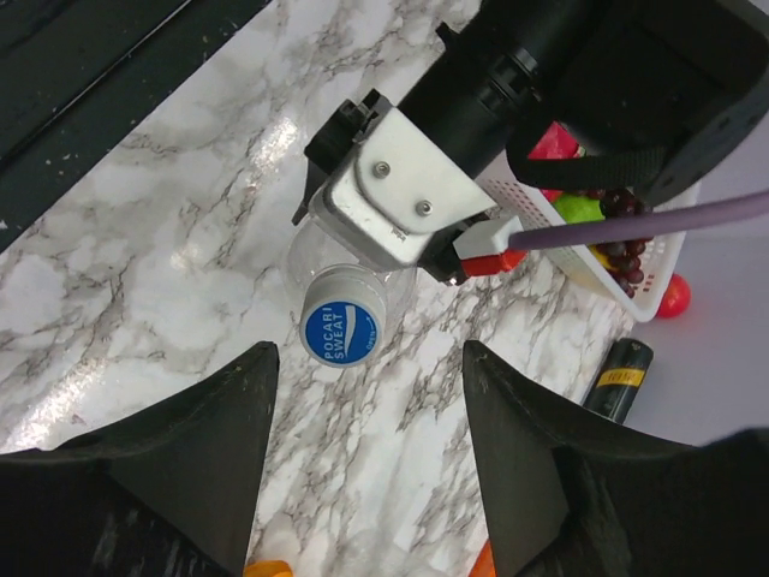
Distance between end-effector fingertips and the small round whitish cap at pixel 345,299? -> 21 mm
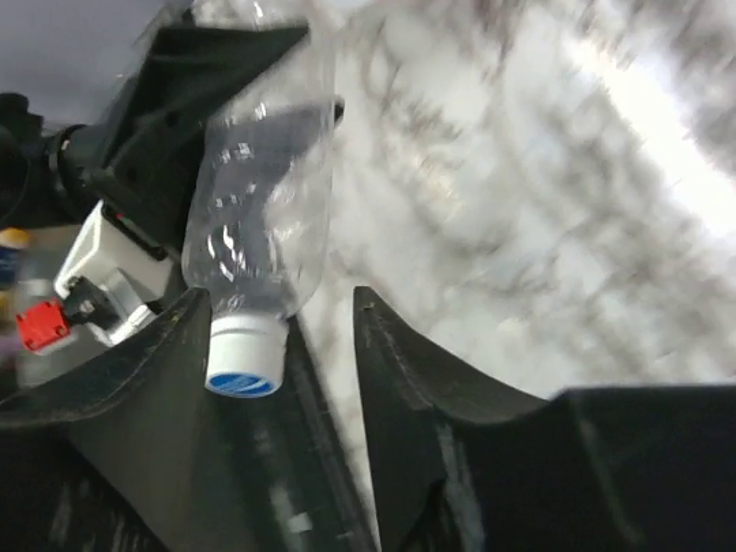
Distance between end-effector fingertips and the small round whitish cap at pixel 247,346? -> 61 mm
